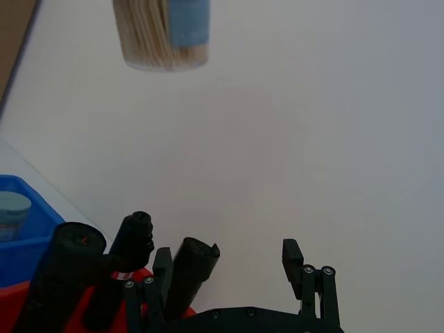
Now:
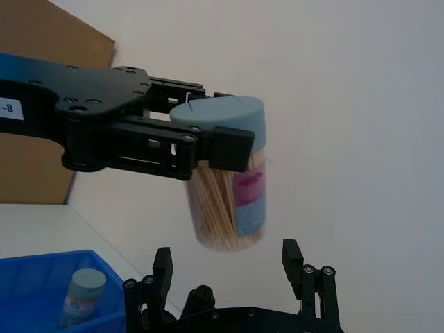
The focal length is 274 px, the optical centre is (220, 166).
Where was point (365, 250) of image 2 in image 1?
[310, 188]
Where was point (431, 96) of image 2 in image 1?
[396, 35]
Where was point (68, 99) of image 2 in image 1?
moved
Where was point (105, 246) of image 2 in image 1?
[39, 179]
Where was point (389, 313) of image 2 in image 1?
[323, 247]
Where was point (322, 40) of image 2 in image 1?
out of view
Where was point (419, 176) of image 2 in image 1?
[371, 117]
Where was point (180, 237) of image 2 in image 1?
[124, 171]
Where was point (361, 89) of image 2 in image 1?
[329, 22]
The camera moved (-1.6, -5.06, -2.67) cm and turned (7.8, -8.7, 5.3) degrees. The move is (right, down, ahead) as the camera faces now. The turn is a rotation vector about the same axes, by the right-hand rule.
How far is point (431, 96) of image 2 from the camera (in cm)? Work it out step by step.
In image 1: (396, 35)
Lens distortion: small
Without the rotation = (396, 35) rotated by (-7.8, 8.7, -5.3) degrees = (435, 49)
Parallax in y = 49 - 96 = -47 px
Pixels from centre = 49 - 166 = -117 px
Depth = (focal length * move down - pixels from centre * move ahead) / parallax = (274 * (-5.06) - (-117) * (-2.67)) / (-47) = (-1386.44 - 312.39) / (-47) = -1698.83 / (-47) = 36.1 cm
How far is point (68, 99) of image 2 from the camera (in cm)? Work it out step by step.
In image 1: it moved, so can't triangulate
Depth ~ 12.9 cm
